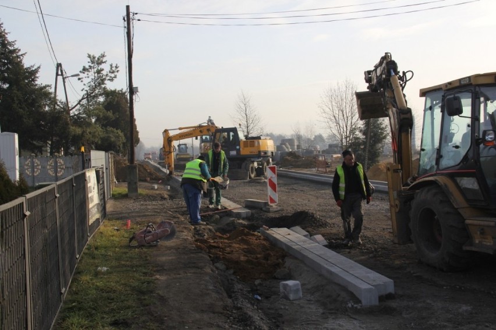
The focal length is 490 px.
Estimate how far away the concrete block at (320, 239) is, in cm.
907.0
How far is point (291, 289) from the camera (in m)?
6.195
